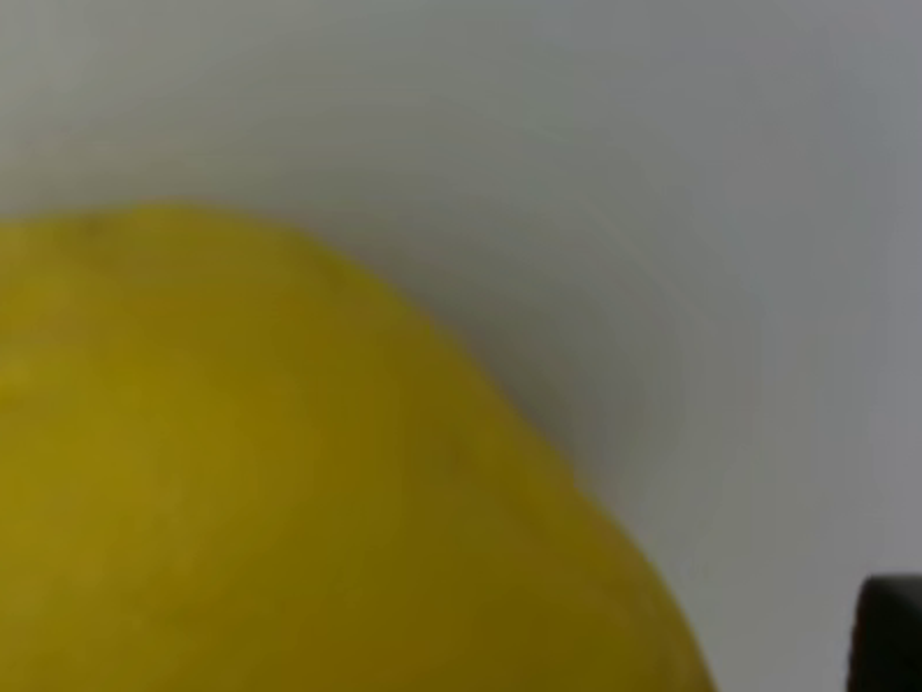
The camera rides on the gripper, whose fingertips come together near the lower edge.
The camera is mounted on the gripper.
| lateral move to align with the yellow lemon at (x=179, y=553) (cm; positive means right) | -1.1 |
